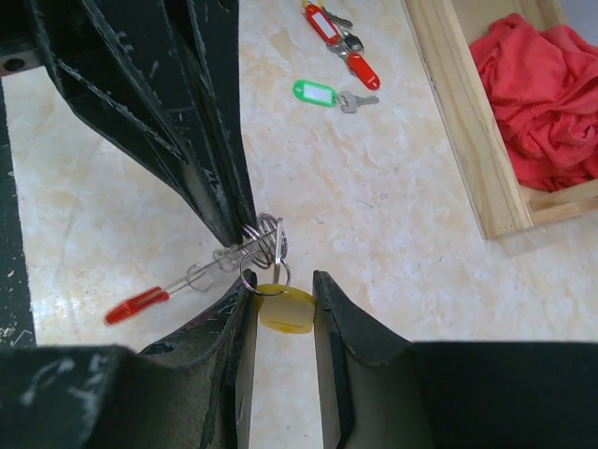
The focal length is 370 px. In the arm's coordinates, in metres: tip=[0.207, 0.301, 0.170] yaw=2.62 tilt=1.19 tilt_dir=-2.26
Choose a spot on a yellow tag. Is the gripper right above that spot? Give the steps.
Yellow tag: at (287, 312)
Where the gripper would land: (213, 304)
Error right in the image ~ -0.007 m (measured parallel to the ground, though from here the point appears right of the landing spot)
Error up in the image ~ -0.016 m
Image right, in the arm's axes = (cos(yaw), sin(yaw)) = (cos(2.62), sin(2.62)) = (-0.867, 0.498)
Image up, in the arm's axes = (-sin(yaw), cos(yaw)) = (-0.498, -0.867)
Move = error right * image right + error up * image up = -0.007 * (-0.867, 0.498) + (-0.016) * (-0.498, -0.867) = (0.014, 0.010) m
New position = tip + move = (0.207, 0.301) + (0.014, 0.010) = (0.221, 0.311) m
Length of the move = sqrt(0.014**2 + 0.010**2) = 0.017 m
Lined up (within 0.02 m)? 0.017 < 0.02, so yes
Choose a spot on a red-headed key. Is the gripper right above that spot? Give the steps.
Red-headed key: at (316, 18)
Where the gripper would land: (213, 304)
Error right in the image ~ 0.086 m
Error up in the image ~ 0.303 m
Image right, in the arm's axes = (cos(yaw), sin(yaw)) = (cos(2.62), sin(2.62)) = (-0.867, 0.498)
Image up, in the arm's axes = (-sin(yaw), cos(yaw)) = (-0.498, -0.867)
Move = error right * image right + error up * image up = 0.086 * (-0.867, 0.498) + 0.303 * (-0.498, -0.867) = (-0.225, -0.220) m
New position = tip + move = (0.207, 0.301) + (-0.225, -0.220) = (-0.018, 0.081) m
Length of the move = sqrt((-0.225)**2 + (-0.220)**2) = 0.315 m
Lined up (within 0.02 m)? 0.315 >= 0.02, so no
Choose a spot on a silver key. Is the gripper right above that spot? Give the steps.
Silver key: at (349, 102)
Where the gripper would land: (213, 304)
Error right in the image ~ 0.128 m
Error up in the image ~ 0.214 m
Image right, in the arm's axes = (cos(yaw), sin(yaw)) = (cos(2.62), sin(2.62)) = (-0.867, 0.498)
Image up, in the arm's axes = (-sin(yaw), cos(yaw)) = (-0.498, -0.867)
Move = error right * image right + error up * image up = 0.128 * (-0.867, 0.498) + 0.214 * (-0.498, -0.867) = (-0.218, -0.122) m
New position = tip + move = (0.207, 0.301) + (-0.218, -0.122) = (-0.011, 0.179) m
Length of the move = sqrt((-0.218)**2 + (-0.122)**2) = 0.250 m
Lined up (within 0.02 m)? 0.250 >= 0.02, so no
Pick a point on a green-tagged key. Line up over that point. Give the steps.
Green-tagged key: at (312, 93)
Where the gripper would land: (213, 304)
Error right in the image ~ 0.084 m
Error up in the image ~ 0.212 m
Image right, in the arm's axes = (cos(yaw), sin(yaw)) = (cos(2.62), sin(2.62)) = (-0.867, 0.498)
Image up, in the arm's axes = (-sin(yaw), cos(yaw)) = (-0.498, -0.867)
Move = error right * image right + error up * image up = 0.084 * (-0.867, 0.498) + 0.212 * (-0.498, -0.867) = (-0.178, -0.142) m
New position = tip + move = (0.207, 0.301) + (-0.178, -0.142) = (0.029, 0.159) m
Length of the move = sqrt((-0.178)**2 + (-0.142)**2) = 0.228 m
Already lined up (within 0.02 m)? 0.228 >= 0.02, so no
